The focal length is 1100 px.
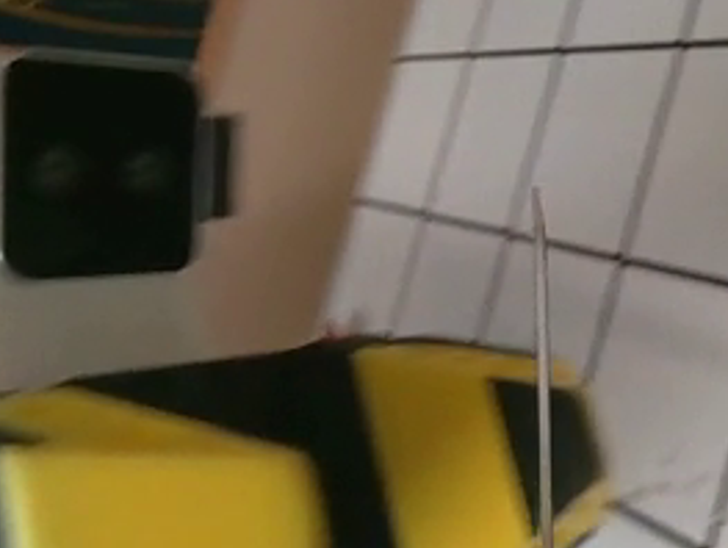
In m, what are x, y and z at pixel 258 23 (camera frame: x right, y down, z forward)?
(-0.071, -0.176, 0.786)

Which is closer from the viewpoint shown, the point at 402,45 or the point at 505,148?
the point at 505,148

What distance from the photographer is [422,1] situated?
74.1cm

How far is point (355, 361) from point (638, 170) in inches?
11.87

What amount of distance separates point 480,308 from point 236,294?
270mm

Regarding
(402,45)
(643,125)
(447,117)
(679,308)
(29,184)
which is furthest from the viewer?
(402,45)

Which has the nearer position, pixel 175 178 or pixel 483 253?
pixel 175 178

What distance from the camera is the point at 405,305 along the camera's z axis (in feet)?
2.154

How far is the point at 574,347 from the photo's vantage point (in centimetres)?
49.7

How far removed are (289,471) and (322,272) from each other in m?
0.641

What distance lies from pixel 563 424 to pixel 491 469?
2.0 centimetres

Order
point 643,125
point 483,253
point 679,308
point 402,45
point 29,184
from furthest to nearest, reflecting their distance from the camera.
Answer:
point 402,45 → point 483,253 → point 643,125 → point 679,308 → point 29,184

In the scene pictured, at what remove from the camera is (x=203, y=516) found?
13.9cm

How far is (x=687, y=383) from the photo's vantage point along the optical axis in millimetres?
422

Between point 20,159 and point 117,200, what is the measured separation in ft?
0.064

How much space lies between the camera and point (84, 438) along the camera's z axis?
14.9cm

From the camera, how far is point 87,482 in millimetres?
140

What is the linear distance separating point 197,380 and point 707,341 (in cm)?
26.7

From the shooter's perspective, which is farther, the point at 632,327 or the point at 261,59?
the point at 261,59

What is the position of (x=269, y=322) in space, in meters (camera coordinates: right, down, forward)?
(-0.065, 0.035, 0.812)

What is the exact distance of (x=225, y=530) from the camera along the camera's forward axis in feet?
0.454

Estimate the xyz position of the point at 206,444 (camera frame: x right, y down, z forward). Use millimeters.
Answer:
(-20, 22, 147)

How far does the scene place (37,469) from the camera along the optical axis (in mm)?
141
